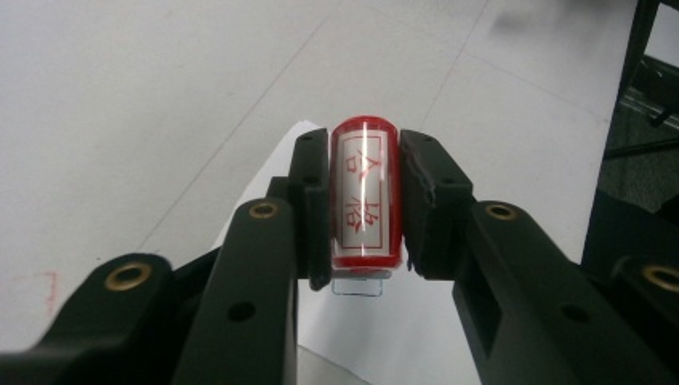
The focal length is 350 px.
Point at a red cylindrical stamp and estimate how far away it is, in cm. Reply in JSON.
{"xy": [364, 156], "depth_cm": 10.6}
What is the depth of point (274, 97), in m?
0.205
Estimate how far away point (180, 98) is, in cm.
19.9
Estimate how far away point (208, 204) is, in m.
0.175
